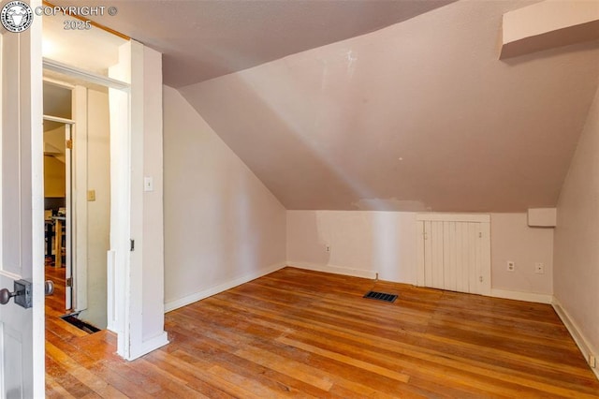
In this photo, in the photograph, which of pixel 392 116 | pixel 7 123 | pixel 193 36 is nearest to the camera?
pixel 7 123

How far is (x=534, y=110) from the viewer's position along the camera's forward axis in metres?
2.14

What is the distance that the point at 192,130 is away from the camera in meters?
3.15

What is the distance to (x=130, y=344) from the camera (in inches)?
81.0

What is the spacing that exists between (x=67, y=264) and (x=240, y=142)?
7.24ft

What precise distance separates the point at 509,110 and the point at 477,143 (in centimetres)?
37

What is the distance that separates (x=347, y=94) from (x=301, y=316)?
82.7 inches

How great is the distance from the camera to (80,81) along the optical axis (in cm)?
279

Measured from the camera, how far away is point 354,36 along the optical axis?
6.79ft

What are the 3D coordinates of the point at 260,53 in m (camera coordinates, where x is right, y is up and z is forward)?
(-0.31, 1.16, 2.29)

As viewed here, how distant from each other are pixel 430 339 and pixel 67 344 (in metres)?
2.89

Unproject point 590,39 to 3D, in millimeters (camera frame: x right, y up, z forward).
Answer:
(1721, 945, 1700)

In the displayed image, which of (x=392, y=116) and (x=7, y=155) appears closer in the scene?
(x=7, y=155)

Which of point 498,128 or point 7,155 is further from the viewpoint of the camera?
point 498,128

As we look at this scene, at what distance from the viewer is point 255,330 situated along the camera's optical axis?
2506mm

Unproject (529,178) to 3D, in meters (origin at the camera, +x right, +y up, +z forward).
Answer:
(2.17, 0.20, 2.71)

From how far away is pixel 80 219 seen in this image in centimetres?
293

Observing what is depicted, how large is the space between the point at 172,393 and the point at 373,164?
8.53 feet

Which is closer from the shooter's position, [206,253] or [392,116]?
[392,116]

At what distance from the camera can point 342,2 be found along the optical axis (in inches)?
66.3

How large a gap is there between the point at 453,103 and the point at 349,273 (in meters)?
2.63

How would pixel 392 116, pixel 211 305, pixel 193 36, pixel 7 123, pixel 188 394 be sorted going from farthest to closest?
pixel 211 305 > pixel 392 116 > pixel 193 36 > pixel 188 394 > pixel 7 123

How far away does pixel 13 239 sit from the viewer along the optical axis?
0.97 metres
